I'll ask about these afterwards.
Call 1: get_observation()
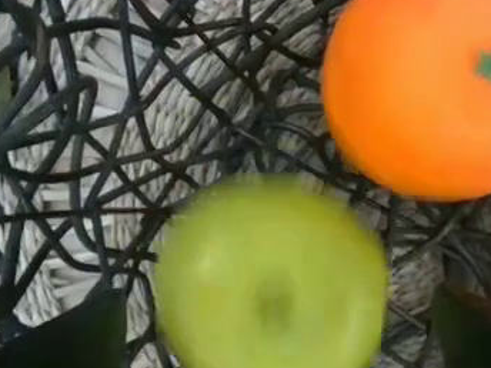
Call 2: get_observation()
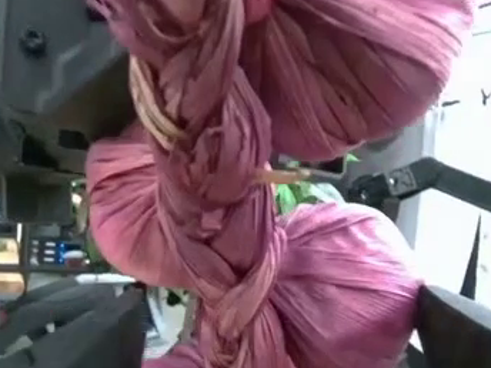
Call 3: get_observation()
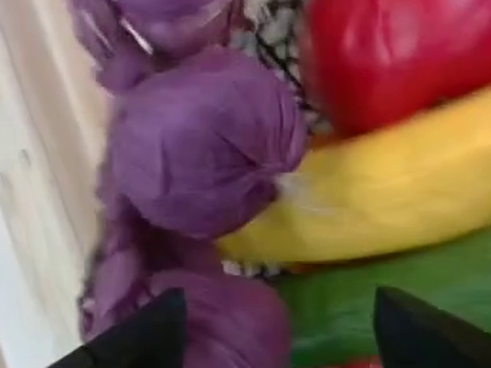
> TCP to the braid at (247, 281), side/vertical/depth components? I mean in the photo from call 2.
0.8 cm left, 1.4 cm up and 1.4 cm back, relative to the hand.
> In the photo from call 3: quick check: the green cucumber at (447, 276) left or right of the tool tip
Right, judging by the image.
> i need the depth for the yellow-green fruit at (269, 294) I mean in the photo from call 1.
13.5 cm from the camera.
